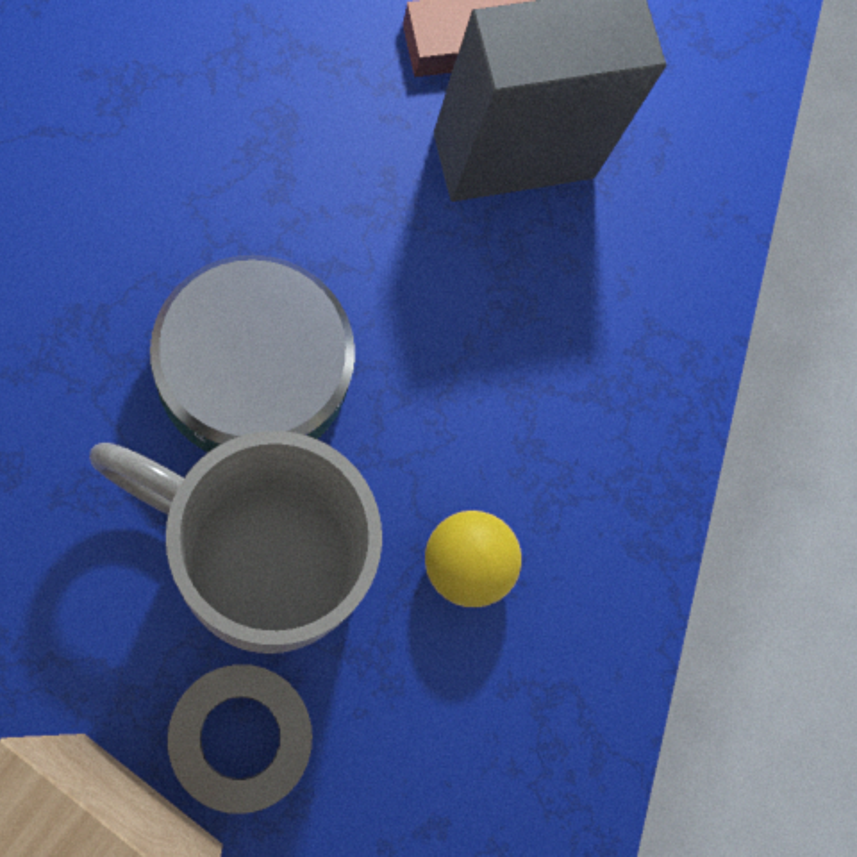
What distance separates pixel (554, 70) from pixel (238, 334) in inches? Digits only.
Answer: 6.4
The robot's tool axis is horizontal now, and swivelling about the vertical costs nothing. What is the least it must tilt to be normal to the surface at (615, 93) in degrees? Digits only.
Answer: 0
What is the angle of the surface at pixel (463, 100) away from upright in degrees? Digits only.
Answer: 0
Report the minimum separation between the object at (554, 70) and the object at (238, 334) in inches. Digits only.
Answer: 3.2
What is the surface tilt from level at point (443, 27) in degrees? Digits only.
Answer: 0
